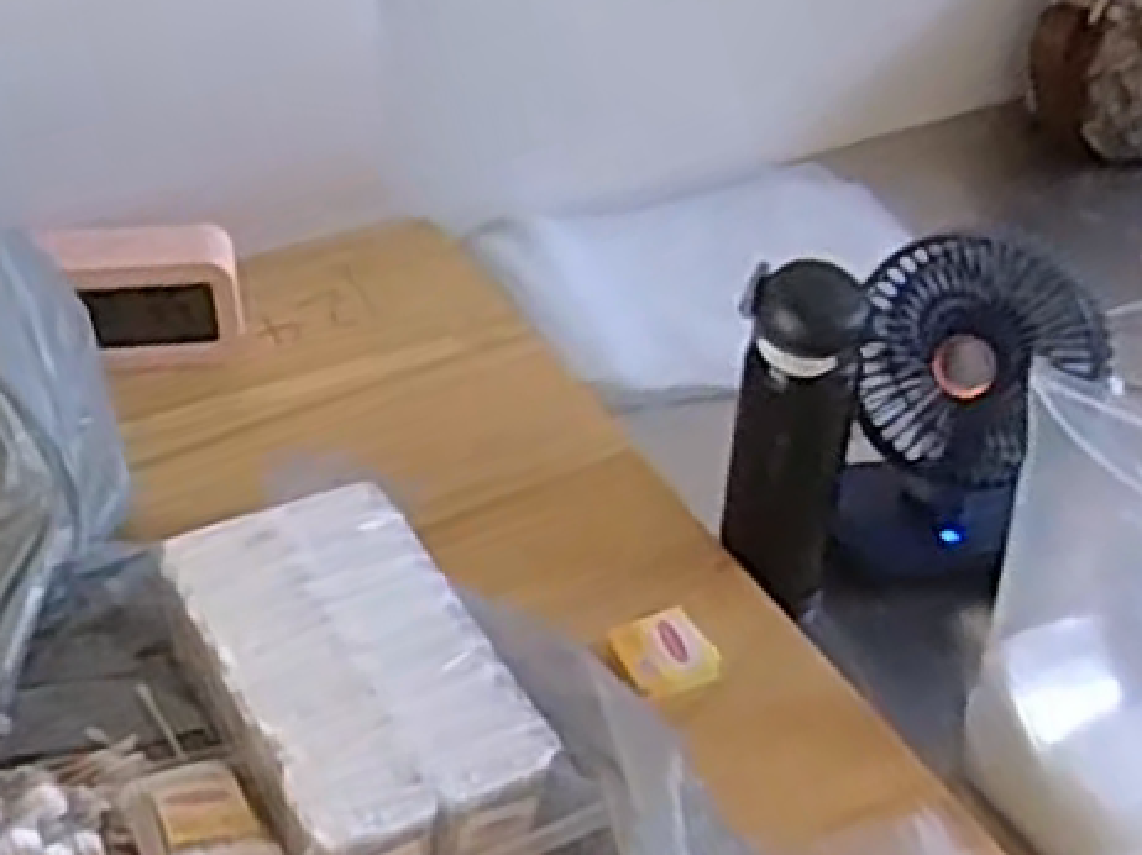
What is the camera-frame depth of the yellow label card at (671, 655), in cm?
85.8
